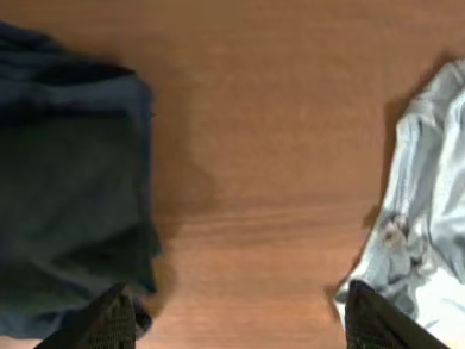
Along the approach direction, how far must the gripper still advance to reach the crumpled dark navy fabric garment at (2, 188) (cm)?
Measured along the approach axis, the fingertips are short of the crumpled dark navy fabric garment at (2, 188) by 17.2 cm.
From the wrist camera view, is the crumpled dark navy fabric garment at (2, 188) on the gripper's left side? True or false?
true
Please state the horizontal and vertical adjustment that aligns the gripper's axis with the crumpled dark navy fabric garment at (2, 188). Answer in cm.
The sideways and vertical offset from the gripper's axis to the crumpled dark navy fabric garment at (2, 188) is 17.4 cm left and 6.6 cm down.
